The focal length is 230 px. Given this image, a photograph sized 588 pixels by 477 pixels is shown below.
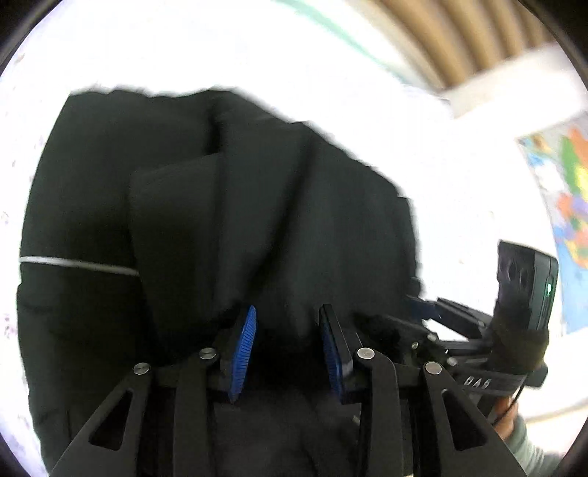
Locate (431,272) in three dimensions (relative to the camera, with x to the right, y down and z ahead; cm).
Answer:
(36.2, 6.0, 50.4)

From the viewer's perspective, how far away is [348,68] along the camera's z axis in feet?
1.46

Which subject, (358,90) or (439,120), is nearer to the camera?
(358,90)

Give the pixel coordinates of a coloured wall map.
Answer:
(566, 205)

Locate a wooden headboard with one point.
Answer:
(459, 36)

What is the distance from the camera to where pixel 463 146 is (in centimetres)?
64.1

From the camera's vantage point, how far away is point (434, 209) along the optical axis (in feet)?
1.81

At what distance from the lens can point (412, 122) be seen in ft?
1.92

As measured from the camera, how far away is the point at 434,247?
523mm

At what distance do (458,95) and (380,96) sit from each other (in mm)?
596

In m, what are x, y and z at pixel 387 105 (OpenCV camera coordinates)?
(0.280, -0.415, 0.520)

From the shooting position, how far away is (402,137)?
53.6cm

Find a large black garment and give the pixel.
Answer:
(228, 220)

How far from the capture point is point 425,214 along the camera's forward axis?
0.53 meters

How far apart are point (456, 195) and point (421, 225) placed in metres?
0.26

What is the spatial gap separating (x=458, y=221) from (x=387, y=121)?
37.8 centimetres

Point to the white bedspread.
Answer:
(183, 47)

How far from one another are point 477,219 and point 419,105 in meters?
0.46

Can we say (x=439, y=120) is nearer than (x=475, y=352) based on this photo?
No

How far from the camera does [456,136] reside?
25.05 inches

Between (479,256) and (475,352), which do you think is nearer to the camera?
(475,352)
